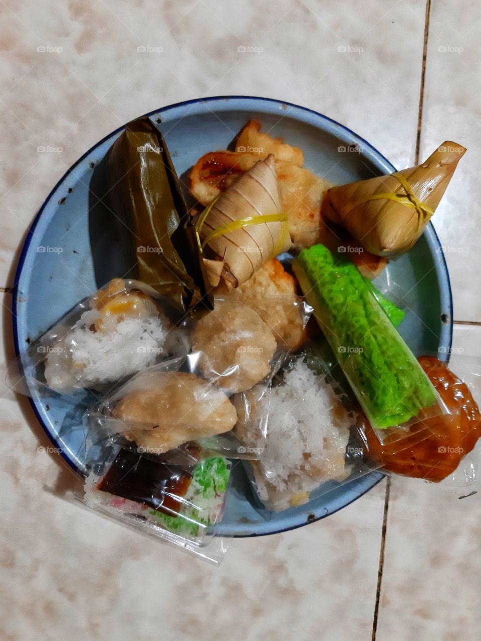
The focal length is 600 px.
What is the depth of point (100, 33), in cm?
39.1
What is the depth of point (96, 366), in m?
0.338
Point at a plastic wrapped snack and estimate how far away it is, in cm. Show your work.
Pixel: (366, 345)
Endpoints: (308, 251), (420, 433)
Span in pixels = √((420 - 308)² + (433 - 251)²) = 214 px
Actual span ≈ 12.3 cm
Depth = focal length · actual span / span in pixels = 600 · 12.3 / 214 = 34.5 cm
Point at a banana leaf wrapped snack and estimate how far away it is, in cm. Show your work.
Pixel: (157, 216)
Endpoints: (126, 125), (192, 312)
Span in pixels = √((192 - 126)² + (312 - 125)²) = 198 px
Actual span ≈ 11.4 cm
Depth = focal length · actual span / span in pixels = 600 · 11.4 / 198 = 34.5 cm
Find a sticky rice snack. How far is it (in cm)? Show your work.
Pixel: (107, 338)
Endpoints: (44, 371), (164, 308)
Span in pixels = √((164 - 44)² + (371 - 308)²) = 136 px
Actual span ≈ 7.6 cm
Depth = focal length · actual span / span in pixels = 600 · 7.6 / 136 = 33.5 cm
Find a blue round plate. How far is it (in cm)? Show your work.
Pixel: (90, 240)
Endpoints: (16, 272), (443, 263)
Span in pixels = √((443 - 16)² + (272 - 263)²) = 427 px
Actual span ≈ 25.5 cm
Depth = focal length · actual span / span in pixels = 600 · 25.5 / 427 = 35.8 cm
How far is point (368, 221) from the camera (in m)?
0.349
